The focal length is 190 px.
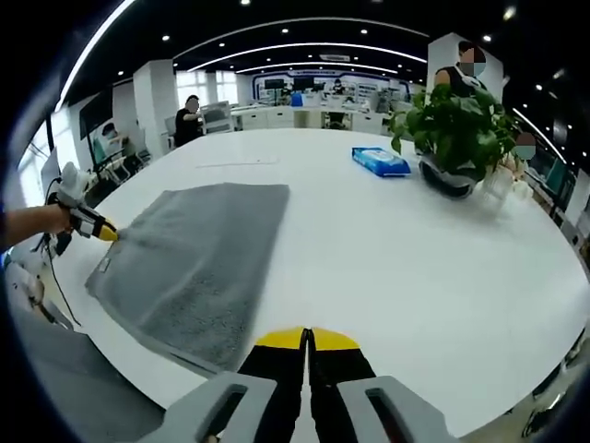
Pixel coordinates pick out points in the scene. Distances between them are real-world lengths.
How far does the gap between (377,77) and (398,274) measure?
660.4cm

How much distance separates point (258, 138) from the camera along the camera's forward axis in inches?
31.72

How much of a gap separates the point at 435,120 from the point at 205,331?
1.957ft

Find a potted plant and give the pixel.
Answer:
[456,129]

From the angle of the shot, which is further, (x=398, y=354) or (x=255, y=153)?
(x=255, y=153)

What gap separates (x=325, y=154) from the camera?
58.4cm

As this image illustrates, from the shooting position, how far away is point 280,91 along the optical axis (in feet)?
14.151

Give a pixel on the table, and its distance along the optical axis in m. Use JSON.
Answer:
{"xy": [415, 277], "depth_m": 0.220}

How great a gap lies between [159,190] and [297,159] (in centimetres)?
42.8

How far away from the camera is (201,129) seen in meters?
2.208

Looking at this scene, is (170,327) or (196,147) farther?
(196,147)

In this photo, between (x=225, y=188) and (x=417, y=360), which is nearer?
(x=417, y=360)

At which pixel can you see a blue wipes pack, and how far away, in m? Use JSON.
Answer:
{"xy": [380, 161], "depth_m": 0.447}

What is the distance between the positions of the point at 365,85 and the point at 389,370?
6.594 meters

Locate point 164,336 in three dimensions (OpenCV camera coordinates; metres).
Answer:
(-0.156, 0.111, 0.156)

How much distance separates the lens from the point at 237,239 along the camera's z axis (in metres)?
0.279

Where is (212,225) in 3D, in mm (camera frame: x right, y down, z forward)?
(-156, -20, 308)

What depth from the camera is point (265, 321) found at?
18.4 centimetres

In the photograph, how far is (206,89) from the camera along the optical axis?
404.1 centimetres

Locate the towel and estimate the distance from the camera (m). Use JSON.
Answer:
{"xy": [198, 258], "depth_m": 0.248}

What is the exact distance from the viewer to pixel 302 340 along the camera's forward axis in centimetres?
9.3
